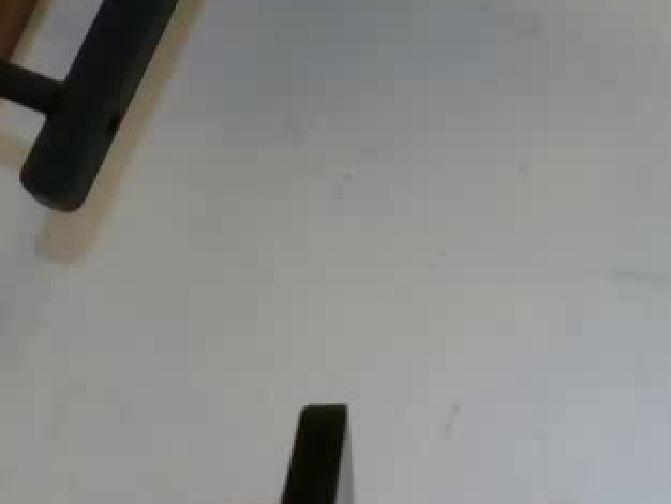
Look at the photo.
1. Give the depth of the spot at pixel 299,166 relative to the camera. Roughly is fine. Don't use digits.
Forty-one centimetres
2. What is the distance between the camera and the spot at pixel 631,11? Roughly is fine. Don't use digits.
Forty-one centimetres
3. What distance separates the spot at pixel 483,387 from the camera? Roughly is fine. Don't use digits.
Thirty-nine centimetres
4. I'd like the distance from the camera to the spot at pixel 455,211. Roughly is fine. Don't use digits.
Forty centimetres
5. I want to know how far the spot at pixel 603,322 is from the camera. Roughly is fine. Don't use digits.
Thirty-nine centimetres
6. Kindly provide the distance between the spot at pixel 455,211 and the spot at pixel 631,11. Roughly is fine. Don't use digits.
Nine centimetres
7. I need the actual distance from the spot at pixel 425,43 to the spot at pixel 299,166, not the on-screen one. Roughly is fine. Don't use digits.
Six centimetres
